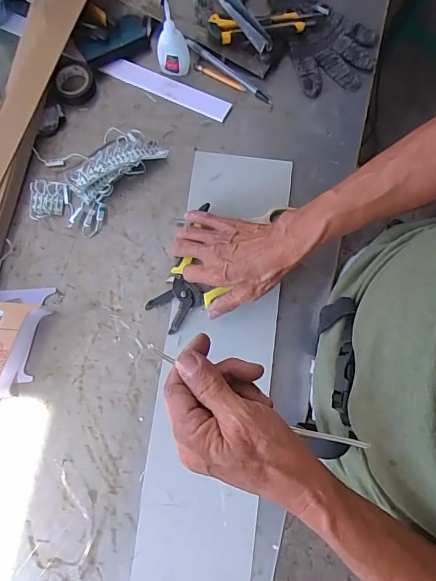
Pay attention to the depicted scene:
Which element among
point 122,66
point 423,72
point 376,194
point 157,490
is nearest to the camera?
point 376,194

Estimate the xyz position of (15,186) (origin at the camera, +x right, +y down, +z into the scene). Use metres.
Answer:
(-0.280, -0.144, 0.583)

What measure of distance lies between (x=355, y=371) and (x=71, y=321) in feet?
1.218

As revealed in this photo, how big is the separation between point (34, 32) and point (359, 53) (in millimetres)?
468

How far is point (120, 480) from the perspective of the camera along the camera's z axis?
20.14 inches

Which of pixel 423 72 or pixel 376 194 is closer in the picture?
pixel 376 194

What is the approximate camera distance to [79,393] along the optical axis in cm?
53.2

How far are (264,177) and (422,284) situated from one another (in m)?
0.324

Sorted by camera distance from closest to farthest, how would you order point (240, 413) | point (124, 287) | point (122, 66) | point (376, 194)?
point (240, 413), point (376, 194), point (124, 287), point (122, 66)

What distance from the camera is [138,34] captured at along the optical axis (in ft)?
2.071

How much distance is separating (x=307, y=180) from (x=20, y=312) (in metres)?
0.417

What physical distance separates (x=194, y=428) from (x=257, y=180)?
0.399m

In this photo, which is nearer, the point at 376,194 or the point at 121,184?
the point at 376,194

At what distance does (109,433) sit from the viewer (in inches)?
20.56

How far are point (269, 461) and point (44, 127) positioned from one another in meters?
0.547

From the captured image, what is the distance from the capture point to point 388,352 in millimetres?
316

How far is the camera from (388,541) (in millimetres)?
280

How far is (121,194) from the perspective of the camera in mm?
590

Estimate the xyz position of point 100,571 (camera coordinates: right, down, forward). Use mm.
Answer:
(-136, 327, 489)

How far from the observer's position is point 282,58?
0.621m

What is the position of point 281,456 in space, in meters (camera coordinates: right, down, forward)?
(0.041, 0.108, 0.273)

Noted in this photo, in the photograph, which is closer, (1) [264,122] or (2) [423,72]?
(1) [264,122]

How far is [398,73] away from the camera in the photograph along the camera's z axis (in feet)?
4.288
